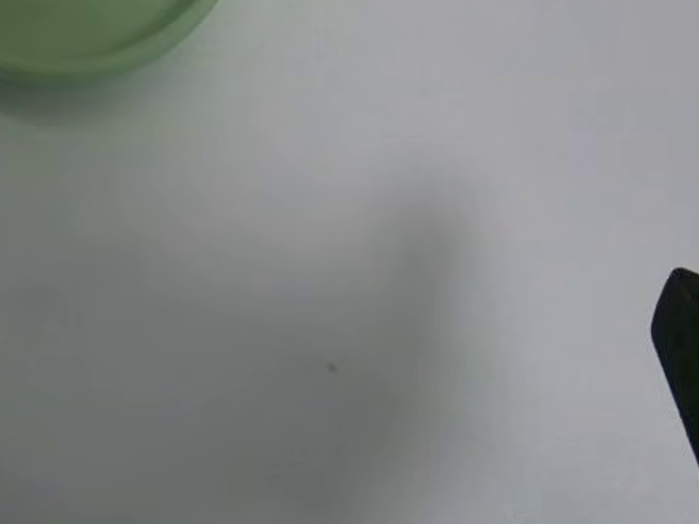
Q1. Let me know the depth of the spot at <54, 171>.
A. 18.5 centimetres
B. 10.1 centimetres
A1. A.

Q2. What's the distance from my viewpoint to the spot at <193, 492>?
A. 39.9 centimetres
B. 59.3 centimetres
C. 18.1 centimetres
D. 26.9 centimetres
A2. C.

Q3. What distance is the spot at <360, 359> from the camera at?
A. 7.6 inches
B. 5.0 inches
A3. A.

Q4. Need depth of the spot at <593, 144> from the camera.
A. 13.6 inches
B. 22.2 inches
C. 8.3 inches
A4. C.

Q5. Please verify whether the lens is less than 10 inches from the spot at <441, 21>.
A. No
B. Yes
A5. B.

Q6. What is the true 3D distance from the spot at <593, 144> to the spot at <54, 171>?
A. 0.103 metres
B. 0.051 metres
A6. A.

